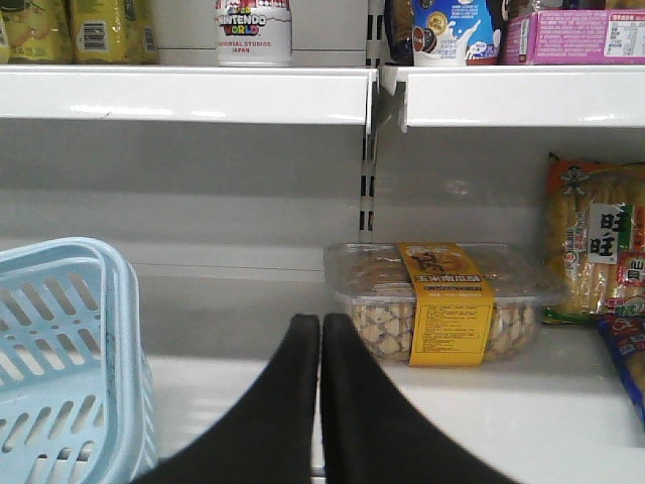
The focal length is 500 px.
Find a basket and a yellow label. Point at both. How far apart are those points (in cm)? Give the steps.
Basket: pixel (75, 372), depth ≈ 47.6 cm
Yellow label: pixel (456, 297), depth ≈ 47.1 cm
Gap across the image ≈ 36.6 cm
Depth gap = 47.6 − 47.1 = 0.5 cm
Total distance = √(gap across the image² + depth gap²) = √(36.6² + 0.5²) = 36.6 cm
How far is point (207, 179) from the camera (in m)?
0.681
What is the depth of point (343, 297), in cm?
48.6
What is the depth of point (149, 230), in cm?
71.4
